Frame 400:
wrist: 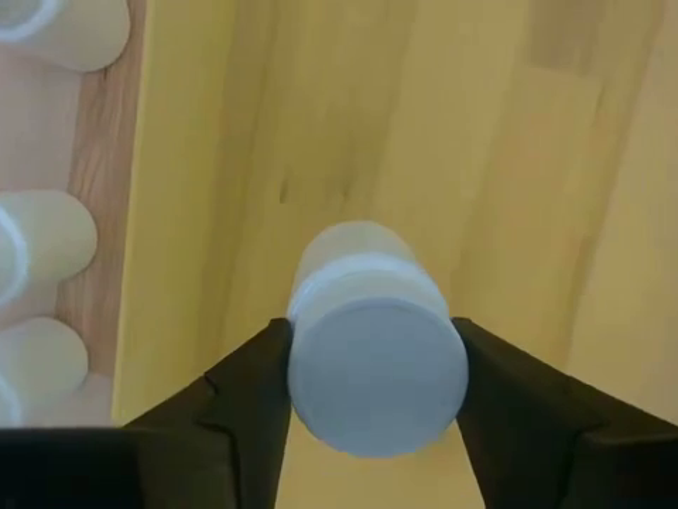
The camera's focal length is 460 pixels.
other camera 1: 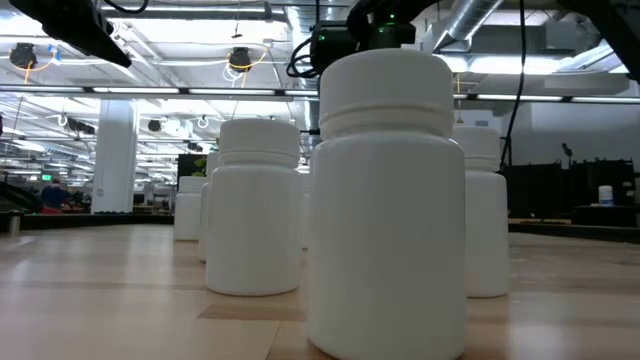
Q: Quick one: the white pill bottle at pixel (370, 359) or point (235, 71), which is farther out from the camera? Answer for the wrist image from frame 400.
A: Point (235, 71).
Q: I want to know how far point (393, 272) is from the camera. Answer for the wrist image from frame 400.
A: 99 mm.
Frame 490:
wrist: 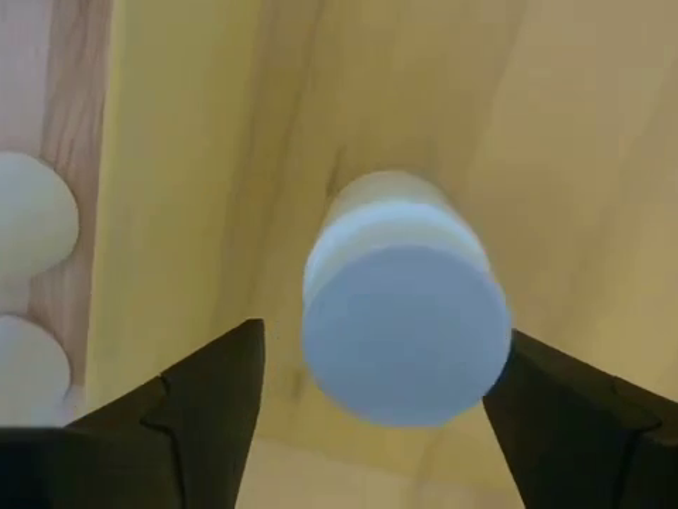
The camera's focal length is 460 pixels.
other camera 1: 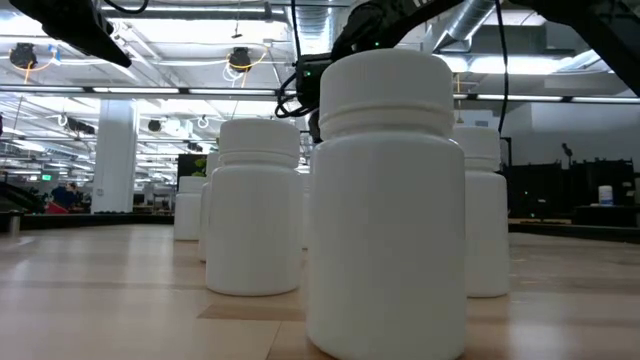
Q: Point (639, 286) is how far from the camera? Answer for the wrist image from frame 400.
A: 207 mm.
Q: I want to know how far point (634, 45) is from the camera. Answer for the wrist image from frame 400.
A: 188 mm.
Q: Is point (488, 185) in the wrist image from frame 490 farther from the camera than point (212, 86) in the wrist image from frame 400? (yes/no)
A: No.
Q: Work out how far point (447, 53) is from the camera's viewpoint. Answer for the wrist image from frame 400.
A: 188 mm.
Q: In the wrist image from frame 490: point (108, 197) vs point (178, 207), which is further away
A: Point (178, 207).
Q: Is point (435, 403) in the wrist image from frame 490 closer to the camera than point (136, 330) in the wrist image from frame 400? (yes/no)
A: Yes.
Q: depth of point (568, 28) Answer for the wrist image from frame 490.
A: 127 mm.
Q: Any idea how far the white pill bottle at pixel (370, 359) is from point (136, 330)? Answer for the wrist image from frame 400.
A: 92 mm.
